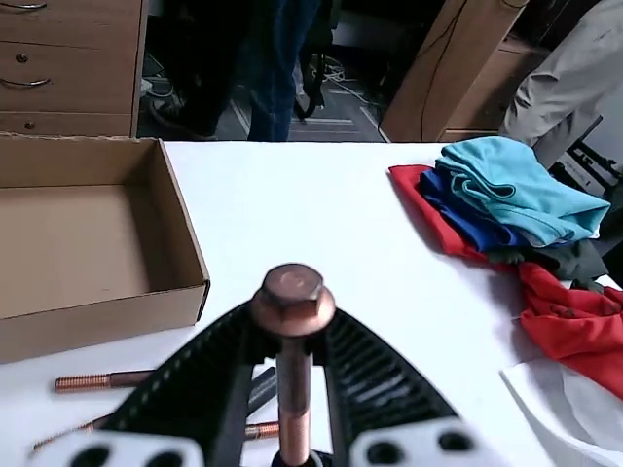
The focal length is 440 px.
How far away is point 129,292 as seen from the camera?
12.61 inches

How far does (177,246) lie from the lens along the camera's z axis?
33.5 centimetres

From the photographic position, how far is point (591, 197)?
0.516 meters

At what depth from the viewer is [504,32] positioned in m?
1.519

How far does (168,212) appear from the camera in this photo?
0.349m

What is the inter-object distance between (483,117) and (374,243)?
1.641 meters

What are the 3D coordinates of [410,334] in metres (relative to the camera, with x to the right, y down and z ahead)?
(0.086, 0.088, 0.384)

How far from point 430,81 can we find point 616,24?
648 mm

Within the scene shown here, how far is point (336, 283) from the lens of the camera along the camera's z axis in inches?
15.54

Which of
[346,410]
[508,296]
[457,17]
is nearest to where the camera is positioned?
[346,410]

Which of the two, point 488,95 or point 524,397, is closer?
point 524,397

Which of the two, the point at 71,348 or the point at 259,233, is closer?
the point at 71,348

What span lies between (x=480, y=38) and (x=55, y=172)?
5.359ft

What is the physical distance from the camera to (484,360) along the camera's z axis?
39.2cm

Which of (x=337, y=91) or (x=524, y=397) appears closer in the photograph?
(x=524, y=397)

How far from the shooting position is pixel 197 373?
0.095 meters

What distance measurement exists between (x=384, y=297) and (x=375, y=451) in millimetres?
331

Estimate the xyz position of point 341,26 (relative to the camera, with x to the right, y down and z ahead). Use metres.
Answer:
(0.141, -0.980, 2.087)

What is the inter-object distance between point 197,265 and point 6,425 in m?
0.138

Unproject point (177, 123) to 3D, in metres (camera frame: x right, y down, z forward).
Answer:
(-0.483, -0.400, 1.592)

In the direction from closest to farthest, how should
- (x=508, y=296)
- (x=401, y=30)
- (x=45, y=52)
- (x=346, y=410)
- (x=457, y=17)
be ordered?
(x=346, y=410), (x=508, y=296), (x=45, y=52), (x=457, y=17), (x=401, y=30)

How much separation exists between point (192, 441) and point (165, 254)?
0.961 ft

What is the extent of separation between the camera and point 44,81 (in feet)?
3.347
